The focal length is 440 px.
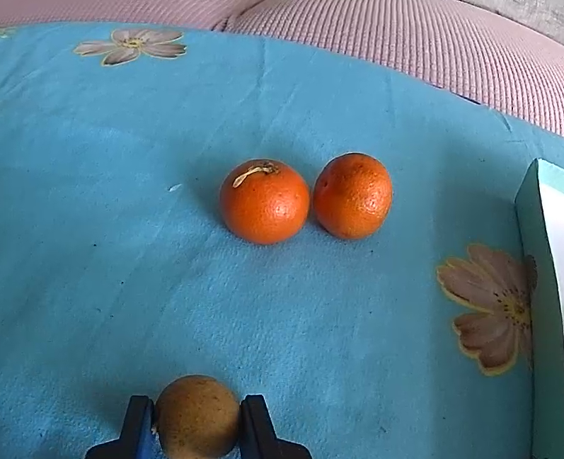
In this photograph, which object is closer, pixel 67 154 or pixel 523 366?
pixel 523 366

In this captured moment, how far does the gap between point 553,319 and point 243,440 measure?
12.2cm

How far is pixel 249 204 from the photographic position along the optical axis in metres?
0.163

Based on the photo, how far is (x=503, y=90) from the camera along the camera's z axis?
36.6 centimetres

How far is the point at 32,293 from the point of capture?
0.461ft

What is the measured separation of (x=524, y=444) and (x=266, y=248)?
126mm

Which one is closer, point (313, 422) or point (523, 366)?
point (313, 422)

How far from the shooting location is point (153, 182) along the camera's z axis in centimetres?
19.3

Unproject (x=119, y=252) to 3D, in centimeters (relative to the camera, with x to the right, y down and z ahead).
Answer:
(-6.3, 0.8, 16.1)

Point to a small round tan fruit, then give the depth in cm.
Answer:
(198, 431), 9.9 cm

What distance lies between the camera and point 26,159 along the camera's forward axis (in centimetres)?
19.7

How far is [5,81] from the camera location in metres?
0.258

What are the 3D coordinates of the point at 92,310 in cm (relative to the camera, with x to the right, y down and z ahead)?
(-6.6, 2.8, 14.0)

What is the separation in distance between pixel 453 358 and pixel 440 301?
26 millimetres

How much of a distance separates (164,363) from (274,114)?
0.164 meters

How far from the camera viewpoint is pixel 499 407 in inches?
5.35

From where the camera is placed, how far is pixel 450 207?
0.213 metres

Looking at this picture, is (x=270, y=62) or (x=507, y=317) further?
(x=270, y=62)
